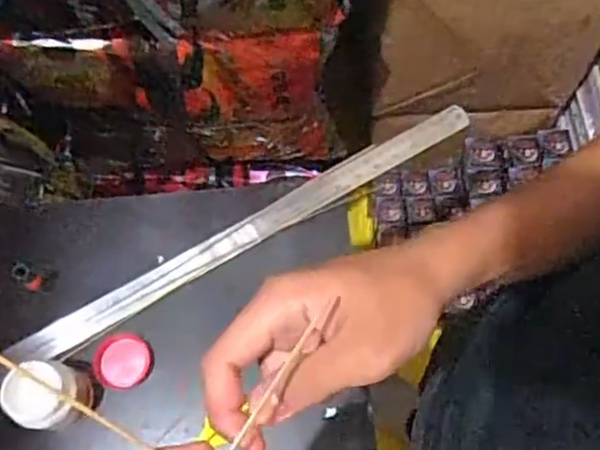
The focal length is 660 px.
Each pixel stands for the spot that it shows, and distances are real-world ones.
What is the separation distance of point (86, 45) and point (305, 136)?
0.359 meters

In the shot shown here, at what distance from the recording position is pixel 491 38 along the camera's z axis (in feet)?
3.204

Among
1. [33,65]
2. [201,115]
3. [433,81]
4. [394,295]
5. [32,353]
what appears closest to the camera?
[394,295]

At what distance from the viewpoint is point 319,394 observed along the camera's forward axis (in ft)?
0.991

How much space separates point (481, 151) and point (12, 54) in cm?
82.6

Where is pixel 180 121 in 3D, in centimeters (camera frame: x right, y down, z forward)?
(-16.2, -14.1, 91.4)

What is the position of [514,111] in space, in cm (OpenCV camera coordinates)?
(39.7, -21.0, 119.6)

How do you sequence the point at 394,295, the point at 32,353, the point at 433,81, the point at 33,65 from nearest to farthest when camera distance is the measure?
the point at 394,295
the point at 32,353
the point at 33,65
the point at 433,81

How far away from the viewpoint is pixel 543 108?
1.194 metres

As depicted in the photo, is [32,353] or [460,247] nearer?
[460,247]

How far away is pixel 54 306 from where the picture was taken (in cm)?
70.8

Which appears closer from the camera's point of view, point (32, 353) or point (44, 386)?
point (44, 386)

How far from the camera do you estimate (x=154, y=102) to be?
0.867 meters

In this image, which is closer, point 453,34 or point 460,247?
point 460,247

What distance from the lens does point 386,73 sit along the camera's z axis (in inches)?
41.88

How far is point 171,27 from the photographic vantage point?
2.053 feet

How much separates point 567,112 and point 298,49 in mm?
709

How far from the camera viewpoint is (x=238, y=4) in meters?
0.677

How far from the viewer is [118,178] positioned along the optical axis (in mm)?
1117

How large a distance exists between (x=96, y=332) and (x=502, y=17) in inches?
27.17

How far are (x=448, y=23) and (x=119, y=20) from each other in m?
0.476

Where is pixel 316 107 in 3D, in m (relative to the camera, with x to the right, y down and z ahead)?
(0.024, -0.166, 0.929)

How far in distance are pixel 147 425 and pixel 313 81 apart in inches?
18.12
